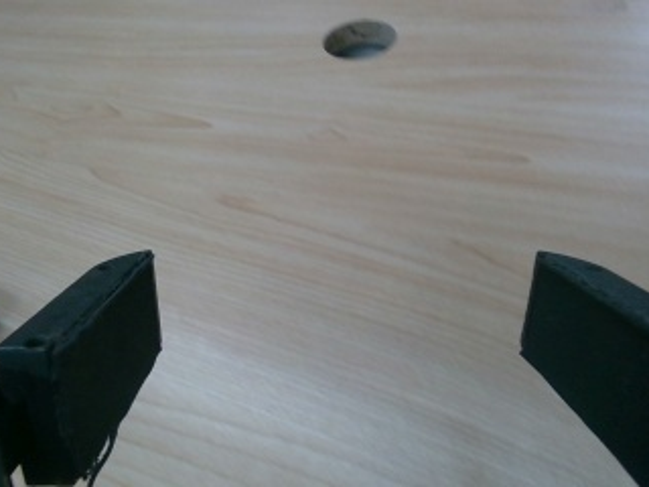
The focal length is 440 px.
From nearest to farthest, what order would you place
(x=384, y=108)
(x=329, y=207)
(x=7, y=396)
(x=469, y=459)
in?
(x=7, y=396)
(x=469, y=459)
(x=329, y=207)
(x=384, y=108)

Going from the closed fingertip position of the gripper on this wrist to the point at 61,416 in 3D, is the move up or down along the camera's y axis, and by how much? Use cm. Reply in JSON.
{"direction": "down", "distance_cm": 1.8}

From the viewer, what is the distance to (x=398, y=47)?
0.288 m

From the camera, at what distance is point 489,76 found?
25.9 cm

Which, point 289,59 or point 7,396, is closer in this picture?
point 7,396

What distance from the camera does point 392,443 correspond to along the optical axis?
150 mm

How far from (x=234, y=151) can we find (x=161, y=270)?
0.083m

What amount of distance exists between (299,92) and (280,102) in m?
0.014

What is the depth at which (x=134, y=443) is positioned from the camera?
0.520 feet

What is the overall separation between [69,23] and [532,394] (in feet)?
1.474

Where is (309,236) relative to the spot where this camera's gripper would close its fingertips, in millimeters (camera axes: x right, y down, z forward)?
(-11, -10, 93)

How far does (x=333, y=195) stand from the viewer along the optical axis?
0.219m

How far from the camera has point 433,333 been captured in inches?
6.71

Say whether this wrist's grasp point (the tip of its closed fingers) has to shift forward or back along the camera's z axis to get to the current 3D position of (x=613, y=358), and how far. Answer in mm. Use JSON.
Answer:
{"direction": "back", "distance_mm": 37}

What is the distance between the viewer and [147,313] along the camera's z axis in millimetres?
89

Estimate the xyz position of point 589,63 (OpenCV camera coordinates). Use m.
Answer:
(0.149, -0.102, 0.255)

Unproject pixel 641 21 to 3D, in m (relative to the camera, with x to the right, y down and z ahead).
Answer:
(0.190, -0.134, 0.272)

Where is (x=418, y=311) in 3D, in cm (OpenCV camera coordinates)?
(3.7, 2.7, 17.7)

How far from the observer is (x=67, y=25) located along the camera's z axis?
1.242 ft

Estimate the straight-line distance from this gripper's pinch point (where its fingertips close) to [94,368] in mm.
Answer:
61

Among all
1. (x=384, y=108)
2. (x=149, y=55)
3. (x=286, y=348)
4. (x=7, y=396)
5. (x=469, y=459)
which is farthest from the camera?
(x=149, y=55)

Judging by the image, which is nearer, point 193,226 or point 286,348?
point 286,348

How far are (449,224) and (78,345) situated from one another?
166 millimetres

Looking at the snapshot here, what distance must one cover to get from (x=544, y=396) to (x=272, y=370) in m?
0.096

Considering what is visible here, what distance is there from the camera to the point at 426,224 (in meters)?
0.202

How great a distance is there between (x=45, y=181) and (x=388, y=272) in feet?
0.684

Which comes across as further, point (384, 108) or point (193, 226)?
point (384, 108)
